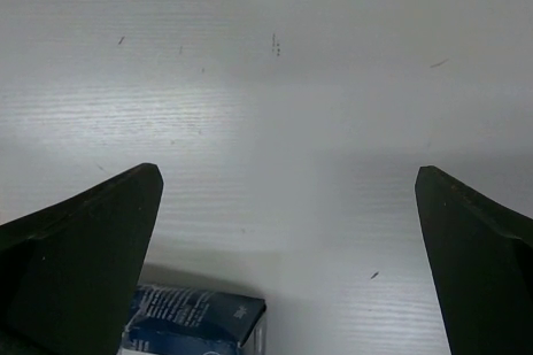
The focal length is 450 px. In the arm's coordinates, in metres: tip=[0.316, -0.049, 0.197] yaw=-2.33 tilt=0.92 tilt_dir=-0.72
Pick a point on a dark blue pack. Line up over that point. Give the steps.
Dark blue pack: at (193, 342)
Spot straight below the gripper: (309, 154)
Offset right in the picture ≈ -0.064 m
Offset up in the picture ≈ -0.109 m
Picture right, in the arm's axes = (cos(yaw), sin(yaw)) = (cos(-2.33), sin(-2.33)) = (-0.688, -0.725)
Picture up, in the arm's axes = (-sin(yaw), cos(yaw)) = (0.725, -0.688)
Move = offset right × picture right + offset up × picture up = -0.064 × (-0.688, -0.725) + (-0.109) × (0.725, -0.688) = (-0.035, 0.121) m
Goal = tip + move = (0.316, -0.049) + (-0.035, 0.121) = (0.281, 0.072) m
Length of the move = √((-0.035)² + 0.121²) = 0.126 m
Lined up to begin with (within 0.02 m)? 0.126 ≥ 0.02, so no
